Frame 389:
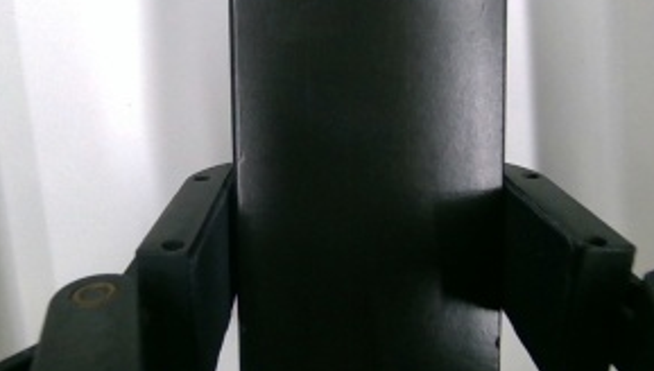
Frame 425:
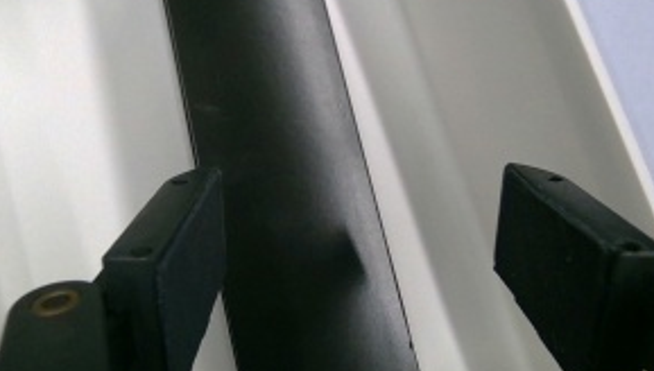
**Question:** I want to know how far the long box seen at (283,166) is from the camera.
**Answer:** ~138 mm

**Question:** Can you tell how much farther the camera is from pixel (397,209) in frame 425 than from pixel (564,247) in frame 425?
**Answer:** ~130 mm

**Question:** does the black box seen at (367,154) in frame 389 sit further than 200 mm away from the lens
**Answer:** No

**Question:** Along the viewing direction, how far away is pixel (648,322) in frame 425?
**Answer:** ~70 mm

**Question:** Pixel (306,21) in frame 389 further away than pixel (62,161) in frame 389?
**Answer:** No

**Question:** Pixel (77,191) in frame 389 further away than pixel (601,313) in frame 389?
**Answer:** Yes

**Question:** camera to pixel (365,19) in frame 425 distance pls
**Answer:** ~218 mm

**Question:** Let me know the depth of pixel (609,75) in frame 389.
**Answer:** ~149 mm

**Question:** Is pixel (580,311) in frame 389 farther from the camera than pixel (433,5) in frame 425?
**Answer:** No

